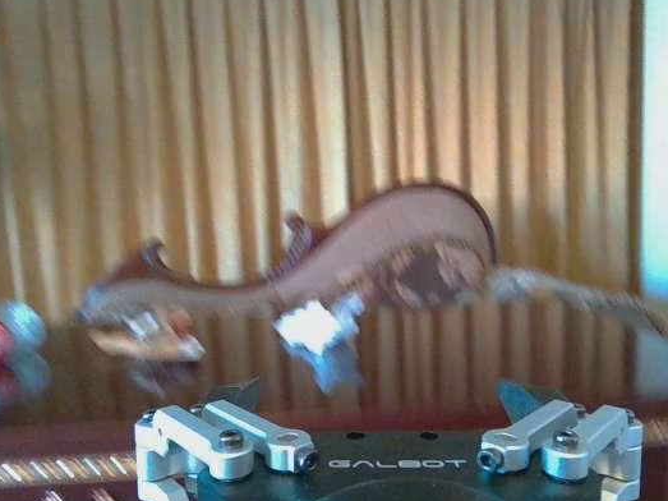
[request] what is distance between the wad at pixel (317, 329) and the spot at (14, 280)
In m, please. Tell me briefly.
[reply] Straight line: 2.50 m.
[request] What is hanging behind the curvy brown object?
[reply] Golden-tan curtains
[request] Estimate the distance from the camera to the wad at pixel (317, 329). In m, please. Tell me briefly.
[reply] Maybe 0.60 m.
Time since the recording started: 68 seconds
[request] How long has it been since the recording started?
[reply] It has been 68 seconds since the recording started.
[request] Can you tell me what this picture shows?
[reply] A blurry view over a robot gripper shows a shiny table with a few small items and a curvy brown object on it, in front of golden-tan curtains.
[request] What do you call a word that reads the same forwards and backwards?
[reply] A palindrome
